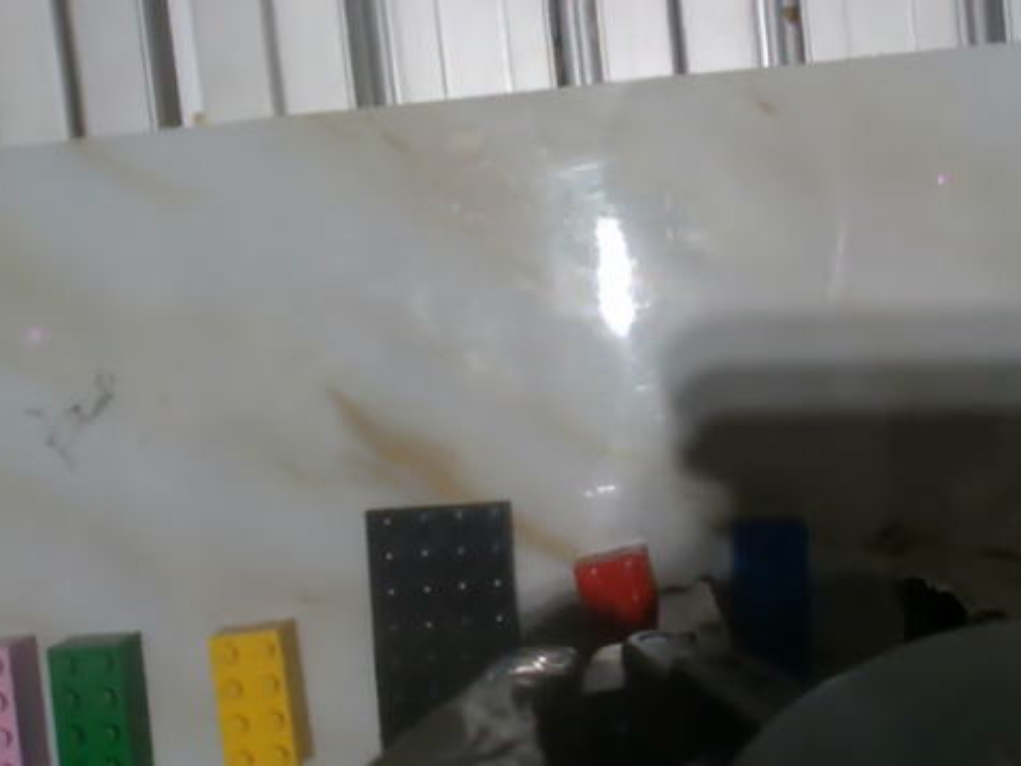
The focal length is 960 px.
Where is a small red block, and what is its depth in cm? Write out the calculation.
Location: (615, 586)
Edge pixels: (581, 602), (656, 584)
Apparent span = √((656 - 581)² + (602 - 584)²) = 77 px
Real span ≈ 1.7 cm
Distance from the camera = focal length · real span / apparent span = 960 · 1.7 / 77 = 21.2 cm
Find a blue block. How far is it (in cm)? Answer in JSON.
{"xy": [771, 592], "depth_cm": 21.4}
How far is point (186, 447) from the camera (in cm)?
21.8
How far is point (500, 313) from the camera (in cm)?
21.7
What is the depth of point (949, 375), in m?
0.218
